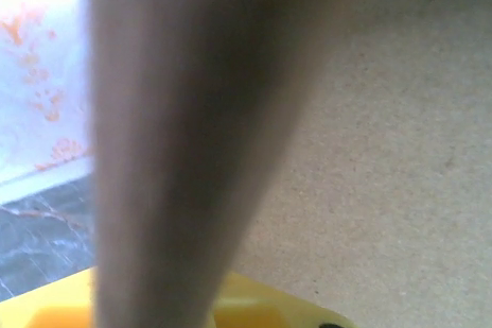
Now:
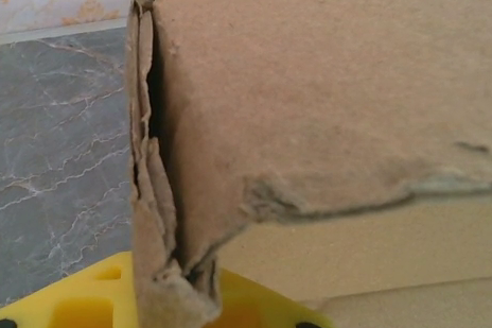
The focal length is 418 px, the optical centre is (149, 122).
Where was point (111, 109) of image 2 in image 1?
hidden
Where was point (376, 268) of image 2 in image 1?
out of view
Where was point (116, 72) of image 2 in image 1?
[91, 239]
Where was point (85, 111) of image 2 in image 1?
hidden
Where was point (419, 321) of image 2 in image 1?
out of view
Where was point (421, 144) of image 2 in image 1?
moved
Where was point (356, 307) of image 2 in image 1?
out of view
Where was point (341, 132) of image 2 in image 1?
moved
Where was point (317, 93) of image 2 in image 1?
moved
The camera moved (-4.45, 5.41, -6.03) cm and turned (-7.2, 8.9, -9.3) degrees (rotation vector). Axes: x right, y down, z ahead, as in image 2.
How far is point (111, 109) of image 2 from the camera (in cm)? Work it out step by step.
Same point in image 1: hidden, so can't triangulate
Depth ~ 24.2 cm
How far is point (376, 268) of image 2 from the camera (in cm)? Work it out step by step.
Same point in image 1: out of view, so can't triangulate
Depth ~ 16.8 cm
